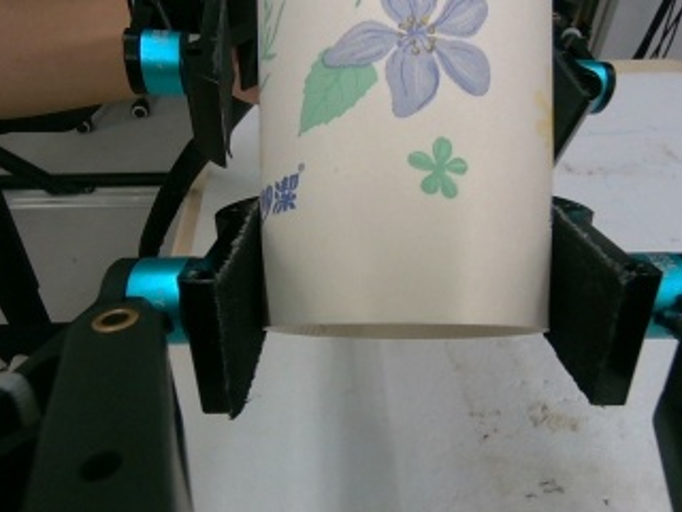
Is the distance from the camera to point <574, 101> smaller than the distance from the camera to point <207, 489>?
(1) Yes
(2) No
1
Is the distance from the camera to point <597, 28> smaller than the distance from the camera to point <672, 118>?
(1) Yes
(2) No
2
Is the distance from the camera to point <248, 340> smaller than the distance from the camera to point <570, 90>?
(1) No
(2) Yes
2
How distant is point <672, 118> from point <35, 139>?
(1) 98 centimetres
(2) 51 centimetres
(3) 188 centimetres
(4) 360 centimetres
3
how far is it point <597, 28> to point <248, 340>
(1) 122 centimetres
(2) 215 centimetres
(3) 377 centimetres
(4) 70 centimetres
2
